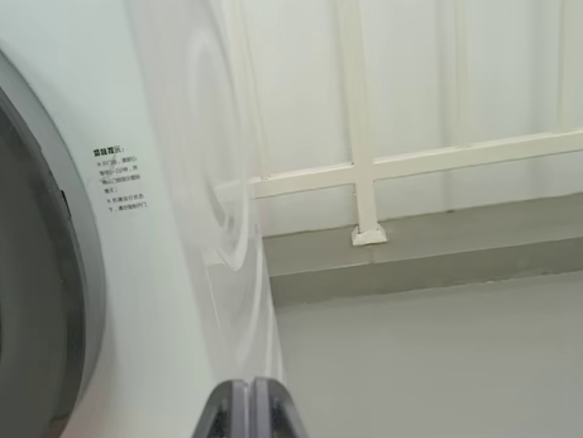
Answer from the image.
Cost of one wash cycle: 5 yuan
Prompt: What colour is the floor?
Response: The floor is grey.

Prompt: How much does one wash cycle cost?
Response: One wash cycle costs 5 yuan.

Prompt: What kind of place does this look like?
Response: A balcony with a washing machine

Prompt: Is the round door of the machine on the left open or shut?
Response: The round door appears to be shut.

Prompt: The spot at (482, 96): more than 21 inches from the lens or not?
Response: yes

